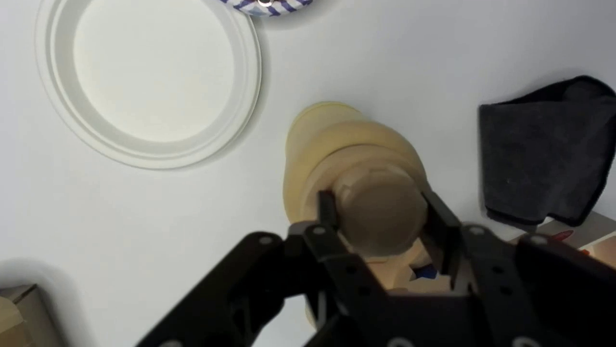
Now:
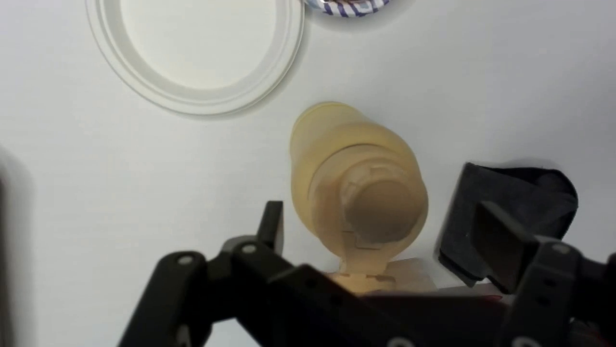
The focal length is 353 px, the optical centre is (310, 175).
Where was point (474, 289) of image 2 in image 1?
[539, 232]
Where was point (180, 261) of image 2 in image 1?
on the gripper
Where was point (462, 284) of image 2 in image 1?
[522, 232]
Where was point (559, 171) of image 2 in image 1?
[585, 76]
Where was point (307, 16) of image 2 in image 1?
[257, 26]
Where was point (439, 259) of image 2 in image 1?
[488, 215]
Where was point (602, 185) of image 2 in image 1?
out of view
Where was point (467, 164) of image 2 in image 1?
[480, 107]
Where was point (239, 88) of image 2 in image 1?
[221, 123]
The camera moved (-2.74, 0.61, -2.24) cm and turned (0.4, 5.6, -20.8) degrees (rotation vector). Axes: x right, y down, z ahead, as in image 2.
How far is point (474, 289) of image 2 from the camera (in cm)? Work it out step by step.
In image 1: (539, 232)
Lens distortion: small
Without the rotation = (539, 232) rotated by (-0.4, -5.6, 20.8) degrees = (461, 299)
Shift in x = 461 - 474 = -13 px
Pixels from centre = 461 - 310 = 151 px
Depth = (focal length * move right - pixels from centre * move ahead) / shift = (353 * (-2.74) - 151 * (-2.24)) / (-13) = (-967.22 - (-338.24)) / (-13) = -628.98 / (-13) = 48.4 cm
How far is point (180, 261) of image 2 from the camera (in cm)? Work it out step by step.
In image 1: it moves with the camera, so can't triangulate
Depth by eye: about 10.5 cm
